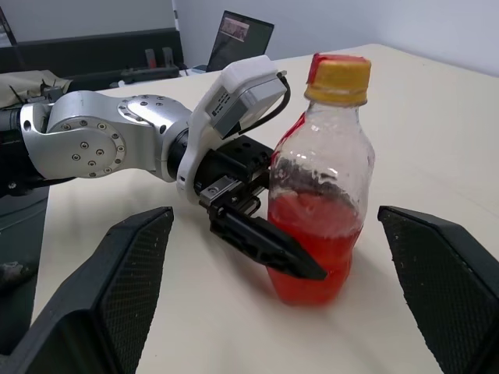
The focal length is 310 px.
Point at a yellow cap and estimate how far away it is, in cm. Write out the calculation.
Location: (338, 77)
Edges: (308, 75), (368, 83)
Span in the image = sqrt((368 - 308)^2 + (83 - 75)^2) = 61 px
Actual span: about 2.8 cm
Depth = focal length * actual span / span in the image = 310 * 2.8 / 61 = 14.2 cm
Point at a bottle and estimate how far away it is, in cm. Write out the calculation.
Location: (323, 160)
Edges: (270, 172), (368, 187)
Span in the image = sqrt((368 - 270)^2 + (187 - 172)^2) = 99 px
Actual span: about 5.5 cm
Depth = focal length * actual span / span in the image = 310 * 5.5 / 99 = 17.2 cm
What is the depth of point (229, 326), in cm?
22.1
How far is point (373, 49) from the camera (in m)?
0.760
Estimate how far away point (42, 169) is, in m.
0.231
